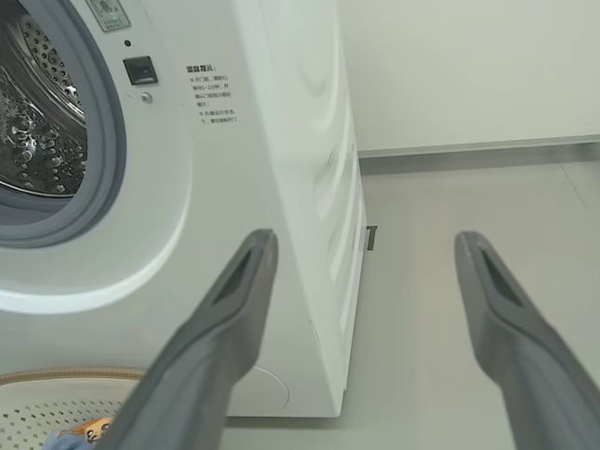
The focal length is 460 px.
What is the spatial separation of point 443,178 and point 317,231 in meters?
0.638

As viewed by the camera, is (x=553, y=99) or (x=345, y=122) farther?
(x=553, y=99)

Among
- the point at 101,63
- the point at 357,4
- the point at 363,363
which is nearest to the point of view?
the point at 101,63

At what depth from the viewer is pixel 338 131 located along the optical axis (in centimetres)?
62.8

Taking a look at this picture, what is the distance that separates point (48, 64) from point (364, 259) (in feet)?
1.967

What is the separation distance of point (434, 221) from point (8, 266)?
69.2cm

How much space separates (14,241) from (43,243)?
32 mm

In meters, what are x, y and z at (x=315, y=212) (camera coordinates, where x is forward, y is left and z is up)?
(0.482, -0.016, 0.014)

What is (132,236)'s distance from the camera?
45.1 cm

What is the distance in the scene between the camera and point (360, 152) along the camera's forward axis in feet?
3.296

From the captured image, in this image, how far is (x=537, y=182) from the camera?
0.938m

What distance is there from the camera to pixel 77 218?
447 mm

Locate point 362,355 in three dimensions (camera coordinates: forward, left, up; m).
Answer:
(0.664, -0.090, -0.187)

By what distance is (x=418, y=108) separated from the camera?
929mm

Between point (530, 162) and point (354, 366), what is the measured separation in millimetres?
681

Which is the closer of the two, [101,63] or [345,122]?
[101,63]

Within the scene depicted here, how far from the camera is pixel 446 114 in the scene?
92.9 centimetres

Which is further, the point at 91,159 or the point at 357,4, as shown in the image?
the point at 357,4

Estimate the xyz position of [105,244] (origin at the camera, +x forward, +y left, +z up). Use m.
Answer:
(0.465, 0.189, -0.019)

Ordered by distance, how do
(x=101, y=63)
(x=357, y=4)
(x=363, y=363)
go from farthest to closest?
(x=357, y=4) → (x=363, y=363) → (x=101, y=63)

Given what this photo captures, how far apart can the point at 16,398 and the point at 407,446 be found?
18.10 inches

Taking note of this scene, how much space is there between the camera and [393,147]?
3.234 ft

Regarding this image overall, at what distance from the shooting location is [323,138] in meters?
0.541
